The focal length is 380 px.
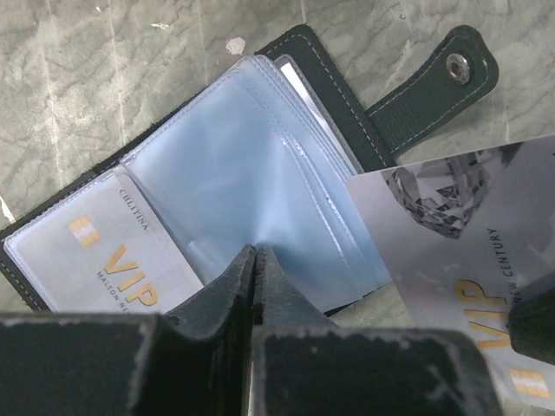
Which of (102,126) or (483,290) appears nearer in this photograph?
(483,290)

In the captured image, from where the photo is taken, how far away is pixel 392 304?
0.159 metres

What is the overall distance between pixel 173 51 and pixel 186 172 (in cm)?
4.8

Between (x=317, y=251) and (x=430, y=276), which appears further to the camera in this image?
(x=317, y=251)

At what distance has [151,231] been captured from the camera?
0.146 meters

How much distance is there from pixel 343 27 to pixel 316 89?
0.085 ft

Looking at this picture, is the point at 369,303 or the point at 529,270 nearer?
the point at 529,270

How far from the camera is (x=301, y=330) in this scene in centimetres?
3.4

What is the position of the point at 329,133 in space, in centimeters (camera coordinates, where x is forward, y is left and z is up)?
(14.0, -1.9, 2.8)

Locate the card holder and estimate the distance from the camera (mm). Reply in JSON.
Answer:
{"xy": [340, 100], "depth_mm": 142}

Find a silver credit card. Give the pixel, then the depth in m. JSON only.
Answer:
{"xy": [479, 225], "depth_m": 0.087}

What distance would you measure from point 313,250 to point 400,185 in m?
0.060

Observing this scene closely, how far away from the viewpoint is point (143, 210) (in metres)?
0.145

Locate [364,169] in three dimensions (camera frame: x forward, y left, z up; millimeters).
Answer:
(145, -34, 15)

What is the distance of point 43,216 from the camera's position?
14.7 centimetres

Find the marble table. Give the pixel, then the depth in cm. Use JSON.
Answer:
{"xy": [36, 87], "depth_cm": 14.7}

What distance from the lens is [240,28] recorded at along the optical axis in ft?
0.467

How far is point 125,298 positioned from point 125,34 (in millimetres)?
104

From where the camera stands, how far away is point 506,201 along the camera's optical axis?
8.0 cm

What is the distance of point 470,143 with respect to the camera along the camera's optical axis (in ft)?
0.485
